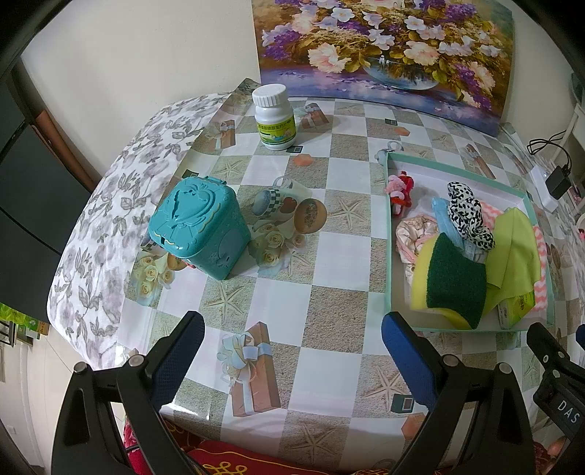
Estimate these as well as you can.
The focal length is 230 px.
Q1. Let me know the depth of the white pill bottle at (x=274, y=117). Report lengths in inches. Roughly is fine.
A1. About 11 in

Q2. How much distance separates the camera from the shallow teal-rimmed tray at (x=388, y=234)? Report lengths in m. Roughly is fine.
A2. About 0.22 m

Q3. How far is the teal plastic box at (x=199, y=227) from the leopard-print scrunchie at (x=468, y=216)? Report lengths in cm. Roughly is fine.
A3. About 27 cm

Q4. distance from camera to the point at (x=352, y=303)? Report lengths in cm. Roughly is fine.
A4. About 22 cm

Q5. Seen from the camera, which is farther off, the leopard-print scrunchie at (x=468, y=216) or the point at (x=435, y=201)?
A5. The point at (x=435, y=201)

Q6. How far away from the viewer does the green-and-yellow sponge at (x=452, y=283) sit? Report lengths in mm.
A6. About 165 mm

